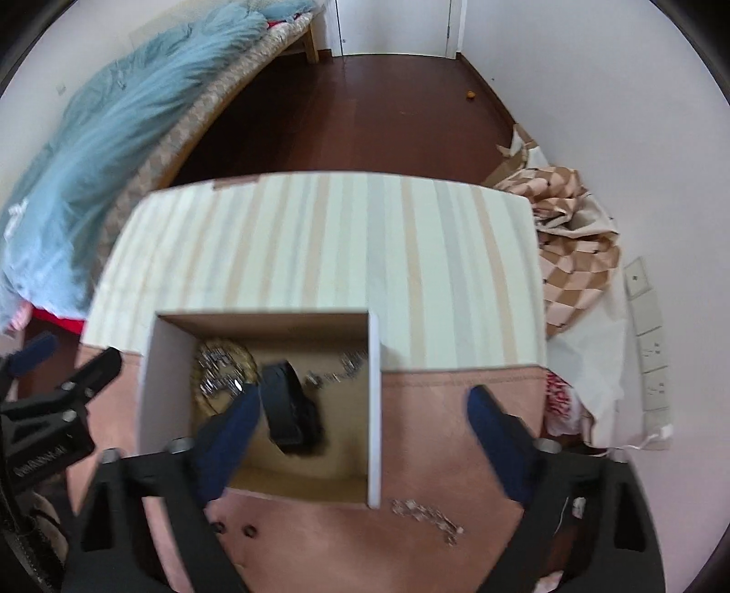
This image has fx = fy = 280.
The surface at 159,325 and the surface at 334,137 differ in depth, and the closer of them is the surface at 159,325.
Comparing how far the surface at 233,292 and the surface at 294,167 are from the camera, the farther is the surface at 294,167.
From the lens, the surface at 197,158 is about 105.2 cm away.
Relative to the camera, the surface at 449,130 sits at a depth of 102.5 cm.
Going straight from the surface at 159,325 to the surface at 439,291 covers 24.7 cm.
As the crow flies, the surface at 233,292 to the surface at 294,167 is 89.1 cm.
